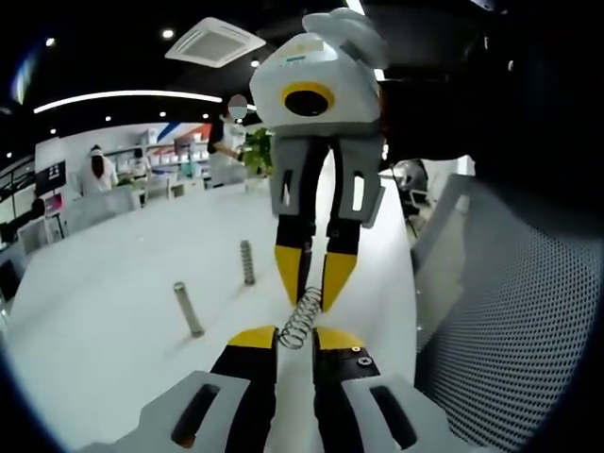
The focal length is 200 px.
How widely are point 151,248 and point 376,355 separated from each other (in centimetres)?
45.4

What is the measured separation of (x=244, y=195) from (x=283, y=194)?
2.820 feet

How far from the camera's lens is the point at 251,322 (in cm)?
18.5

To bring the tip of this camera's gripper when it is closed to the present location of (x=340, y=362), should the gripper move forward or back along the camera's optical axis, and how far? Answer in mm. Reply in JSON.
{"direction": "back", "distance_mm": 46}

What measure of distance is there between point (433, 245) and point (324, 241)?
208 mm

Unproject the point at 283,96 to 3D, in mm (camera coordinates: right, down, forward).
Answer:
(-9, -71, 85)

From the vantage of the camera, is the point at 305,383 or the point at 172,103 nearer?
the point at 305,383

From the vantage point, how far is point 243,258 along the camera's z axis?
235 millimetres

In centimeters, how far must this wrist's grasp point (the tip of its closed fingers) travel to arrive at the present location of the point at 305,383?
5.5

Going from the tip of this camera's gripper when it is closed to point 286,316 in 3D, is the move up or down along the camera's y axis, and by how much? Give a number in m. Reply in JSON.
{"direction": "down", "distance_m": 0.028}

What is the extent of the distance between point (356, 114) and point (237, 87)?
14.199 ft

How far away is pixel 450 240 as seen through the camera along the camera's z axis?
24.0 cm

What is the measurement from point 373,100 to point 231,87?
432.3 centimetres

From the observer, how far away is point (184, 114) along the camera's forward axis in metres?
3.42

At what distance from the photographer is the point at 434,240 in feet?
0.95

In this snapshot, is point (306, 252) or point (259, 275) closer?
point (306, 252)

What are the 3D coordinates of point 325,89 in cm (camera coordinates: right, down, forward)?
(1.2, -7.1, 7.9)

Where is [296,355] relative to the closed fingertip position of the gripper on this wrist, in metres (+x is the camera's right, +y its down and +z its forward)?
(-0.007, 0.045, 0.032)

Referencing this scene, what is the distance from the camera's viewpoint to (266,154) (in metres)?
0.86

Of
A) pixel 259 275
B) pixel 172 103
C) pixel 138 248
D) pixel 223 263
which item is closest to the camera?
pixel 259 275

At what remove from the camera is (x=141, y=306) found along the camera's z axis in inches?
7.22

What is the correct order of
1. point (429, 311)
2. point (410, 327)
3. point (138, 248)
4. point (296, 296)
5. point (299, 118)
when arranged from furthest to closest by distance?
point (138, 248) → point (429, 311) → point (410, 327) → point (296, 296) → point (299, 118)

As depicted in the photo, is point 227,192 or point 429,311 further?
point 227,192

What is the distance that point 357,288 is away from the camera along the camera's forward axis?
0.24m

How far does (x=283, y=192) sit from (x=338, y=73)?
90 mm

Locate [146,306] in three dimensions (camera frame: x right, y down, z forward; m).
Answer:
(-0.195, 0.092, 0.186)

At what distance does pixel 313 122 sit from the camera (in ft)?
0.36
